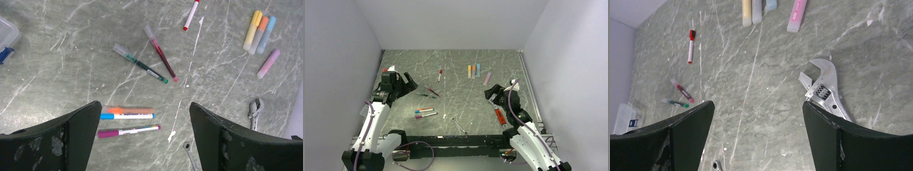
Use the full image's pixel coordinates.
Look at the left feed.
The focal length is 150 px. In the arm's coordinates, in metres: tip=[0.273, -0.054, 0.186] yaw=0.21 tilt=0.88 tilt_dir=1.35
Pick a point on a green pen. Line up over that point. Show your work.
Green pen: at (141, 64)
Spot straight below the gripper: (108, 86)
Error right in the image ~ 0.066 m
Error up in the image ~ 0.044 m
Image right, in the arm's axes = (cos(yaw), sin(yaw)) = (cos(0.21), sin(0.21)) = (0.978, 0.208)
Image up, in the arm's axes = (-sin(yaw), cos(yaw)) = (-0.208, 0.978)
Move = error right * image right + error up * image up = 0.066 * (0.978, 0.208) + 0.044 * (-0.208, 0.978) = (0.055, 0.057) m
New position = tip + move = (0.273, -0.054) + (0.055, 0.057) = (0.328, 0.003) m
Distance to move = sqrt(0.055**2 + 0.057**2) = 0.079 m
Lined up before moving (within 0.02 m)? 0.079 >= 0.02, so no
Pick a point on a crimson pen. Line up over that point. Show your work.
Crimson pen: at (160, 53)
Spot straight below the gripper: (108, 86)
Error right in the image ~ 0.111 m
Error up in the image ~ 0.068 m
Image right, in the arm's axes = (cos(yaw), sin(yaw)) = (cos(0.21), sin(0.21)) = (0.978, 0.208)
Image up, in the arm's axes = (-sin(yaw), cos(yaw)) = (-0.208, 0.978)
Move = error right * image right + error up * image up = 0.111 * (0.978, 0.208) + 0.068 * (-0.208, 0.978) = (0.094, 0.090) m
New position = tip + move = (0.273, -0.054) + (0.094, 0.090) = (0.367, 0.036) m
Distance to move = sqrt(0.094**2 + 0.090**2) = 0.130 m
Lined up before moving (within 0.02 m)? 0.130 >= 0.02, so no
